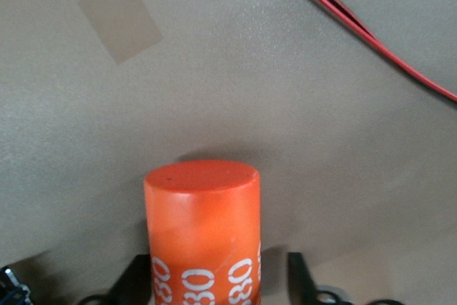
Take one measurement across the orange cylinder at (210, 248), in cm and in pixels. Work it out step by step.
Physical span ≈ 4.2 cm
Opposite edges: (150, 248), (259, 248)
Span in pixels = 259 − 150 = 109 px
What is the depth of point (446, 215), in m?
0.168
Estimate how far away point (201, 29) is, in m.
0.135
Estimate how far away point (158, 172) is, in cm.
12.7
